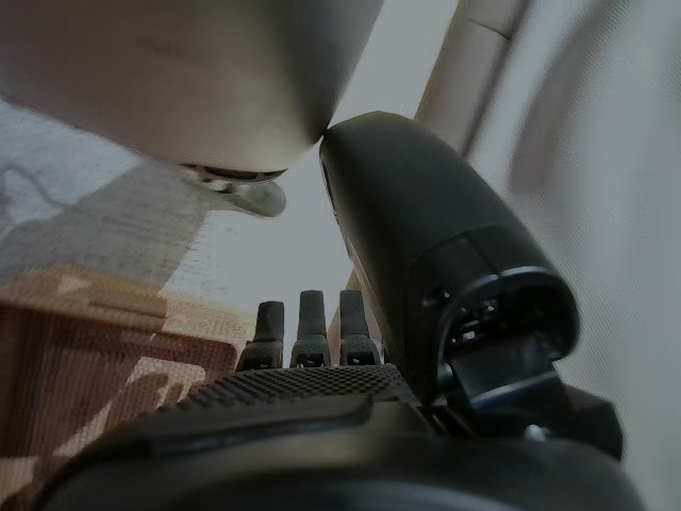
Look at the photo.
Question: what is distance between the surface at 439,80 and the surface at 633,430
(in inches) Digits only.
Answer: 19.0

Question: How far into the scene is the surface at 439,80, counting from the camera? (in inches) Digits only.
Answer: 19.2

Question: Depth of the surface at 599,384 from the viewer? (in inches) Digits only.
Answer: 12.0

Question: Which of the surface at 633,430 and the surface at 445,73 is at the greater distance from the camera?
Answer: surface at 445,73

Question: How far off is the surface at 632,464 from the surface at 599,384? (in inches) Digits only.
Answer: 3.4

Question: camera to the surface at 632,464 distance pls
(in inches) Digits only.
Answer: 12.0

